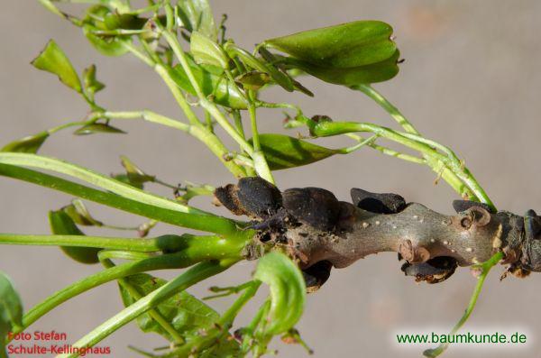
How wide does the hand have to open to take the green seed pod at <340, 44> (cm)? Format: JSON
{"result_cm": 0.6}

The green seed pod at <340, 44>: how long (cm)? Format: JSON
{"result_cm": 1.9}

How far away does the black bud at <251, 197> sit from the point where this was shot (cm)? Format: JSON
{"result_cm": 12.1}

